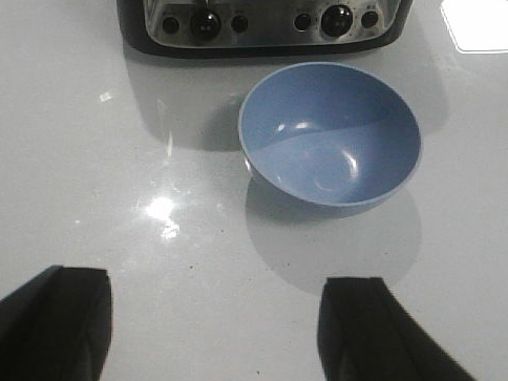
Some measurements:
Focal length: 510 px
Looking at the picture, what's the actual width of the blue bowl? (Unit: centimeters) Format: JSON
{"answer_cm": 13.2}

